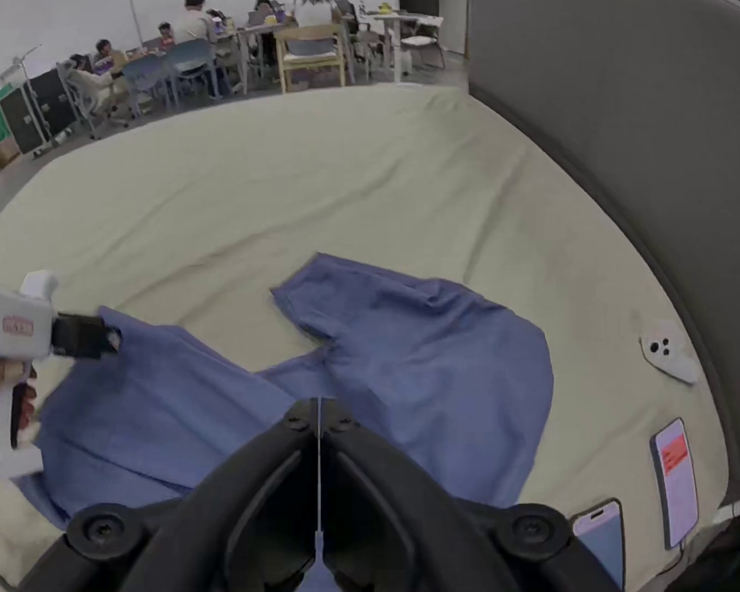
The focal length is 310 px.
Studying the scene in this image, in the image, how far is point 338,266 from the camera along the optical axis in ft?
1.31

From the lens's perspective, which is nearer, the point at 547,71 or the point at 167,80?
the point at 547,71

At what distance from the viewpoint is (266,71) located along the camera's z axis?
3.21 m

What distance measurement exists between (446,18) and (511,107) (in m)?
6.30

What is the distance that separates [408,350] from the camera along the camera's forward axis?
33.3 centimetres

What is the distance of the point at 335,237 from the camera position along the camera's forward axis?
0.45m

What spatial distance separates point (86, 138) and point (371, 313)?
4862mm

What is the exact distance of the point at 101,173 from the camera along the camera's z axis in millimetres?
665

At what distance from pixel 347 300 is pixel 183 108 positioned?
12.036 feet

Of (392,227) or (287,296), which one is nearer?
(287,296)

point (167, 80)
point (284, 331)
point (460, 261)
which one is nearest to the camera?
point (284, 331)

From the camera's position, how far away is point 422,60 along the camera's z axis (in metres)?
3.56

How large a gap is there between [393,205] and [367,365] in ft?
0.95

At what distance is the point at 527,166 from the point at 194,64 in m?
2.94

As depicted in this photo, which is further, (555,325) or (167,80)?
(167,80)

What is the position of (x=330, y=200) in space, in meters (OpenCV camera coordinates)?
(-0.065, -0.162, 0.509)

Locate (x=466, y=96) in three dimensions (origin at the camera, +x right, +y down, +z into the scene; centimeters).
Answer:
(38.1, -70.7, 95.1)

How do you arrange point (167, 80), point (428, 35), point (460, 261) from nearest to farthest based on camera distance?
point (460, 261)
point (167, 80)
point (428, 35)

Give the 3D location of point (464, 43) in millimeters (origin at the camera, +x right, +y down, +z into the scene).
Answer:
(2087, -4803, 4585)

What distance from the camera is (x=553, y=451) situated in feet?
0.89

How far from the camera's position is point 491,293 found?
0.39 meters

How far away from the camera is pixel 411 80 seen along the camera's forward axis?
2.93 meters

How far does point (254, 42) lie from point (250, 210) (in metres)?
4.10
